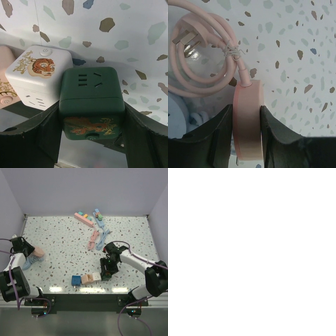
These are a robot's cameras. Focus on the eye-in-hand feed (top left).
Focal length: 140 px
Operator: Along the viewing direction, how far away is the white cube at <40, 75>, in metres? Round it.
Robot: 0.14 m.
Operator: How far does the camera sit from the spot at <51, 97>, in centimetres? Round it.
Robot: 15 cm.
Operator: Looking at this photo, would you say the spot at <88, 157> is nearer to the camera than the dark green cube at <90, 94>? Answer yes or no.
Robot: No.
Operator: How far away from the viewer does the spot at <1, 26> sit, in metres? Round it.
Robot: 0.17 m.
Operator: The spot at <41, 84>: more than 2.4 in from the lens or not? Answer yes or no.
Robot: Yes.
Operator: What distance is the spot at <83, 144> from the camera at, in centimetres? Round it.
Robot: 39 cm.
